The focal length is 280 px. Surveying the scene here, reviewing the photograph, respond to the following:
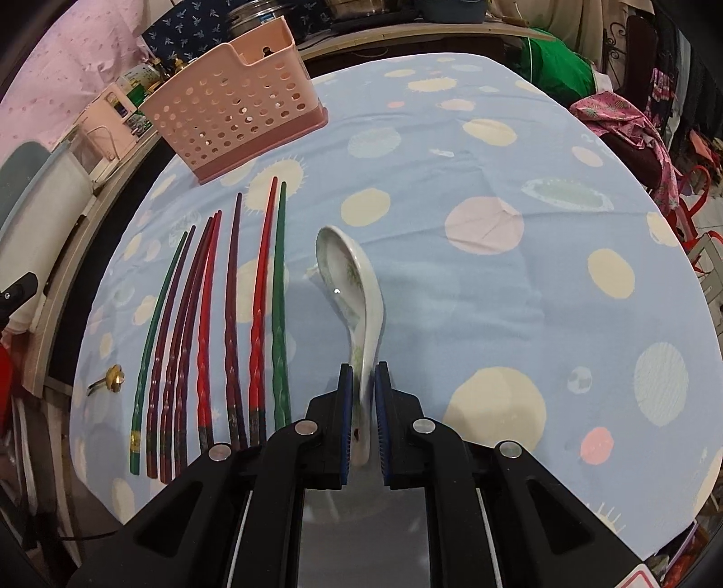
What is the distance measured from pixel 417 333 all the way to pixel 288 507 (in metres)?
0.103

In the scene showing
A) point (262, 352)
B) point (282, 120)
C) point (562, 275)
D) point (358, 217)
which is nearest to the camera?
point (562, 275)

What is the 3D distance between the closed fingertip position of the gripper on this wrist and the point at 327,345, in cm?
3.0

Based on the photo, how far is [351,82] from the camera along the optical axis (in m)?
0.330

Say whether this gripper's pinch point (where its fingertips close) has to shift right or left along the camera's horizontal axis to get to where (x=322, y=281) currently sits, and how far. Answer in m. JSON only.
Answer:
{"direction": "left", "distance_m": 0.025}

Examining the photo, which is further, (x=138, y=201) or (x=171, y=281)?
(x=138, y=201)

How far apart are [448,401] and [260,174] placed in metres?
0.260

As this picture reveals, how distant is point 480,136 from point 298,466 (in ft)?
0.820

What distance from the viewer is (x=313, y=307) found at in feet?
0.521

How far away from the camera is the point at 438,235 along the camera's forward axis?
156 mm

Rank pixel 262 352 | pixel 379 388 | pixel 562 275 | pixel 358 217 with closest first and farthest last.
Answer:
pixel 379 388 → pixel 562 275 → pixel 262 352 → pixel 358 217

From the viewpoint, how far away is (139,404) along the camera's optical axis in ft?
0.540

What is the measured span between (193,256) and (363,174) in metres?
0.168

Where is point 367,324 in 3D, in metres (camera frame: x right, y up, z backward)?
(0.002, -0.010, -0.137)

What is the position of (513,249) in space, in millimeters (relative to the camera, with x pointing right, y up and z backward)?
(84, 31, -139)

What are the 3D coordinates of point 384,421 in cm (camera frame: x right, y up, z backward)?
(0.6, -3.6, -8.0)

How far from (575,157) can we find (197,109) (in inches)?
14.48

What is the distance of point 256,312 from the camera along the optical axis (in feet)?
0.542

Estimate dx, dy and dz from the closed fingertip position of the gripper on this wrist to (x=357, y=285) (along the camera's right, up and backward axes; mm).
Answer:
(-4, 46, -22)

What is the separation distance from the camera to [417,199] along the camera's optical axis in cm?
17.3

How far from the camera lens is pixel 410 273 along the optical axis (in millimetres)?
150

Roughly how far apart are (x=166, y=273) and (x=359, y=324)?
8.51 inches

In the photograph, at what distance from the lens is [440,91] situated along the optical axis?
0.813 feet

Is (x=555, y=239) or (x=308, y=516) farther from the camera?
(x=555, y=239)

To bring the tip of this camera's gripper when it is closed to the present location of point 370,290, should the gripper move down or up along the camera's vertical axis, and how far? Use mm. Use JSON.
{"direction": "up", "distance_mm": 43}

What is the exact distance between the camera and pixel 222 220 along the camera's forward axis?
233mm
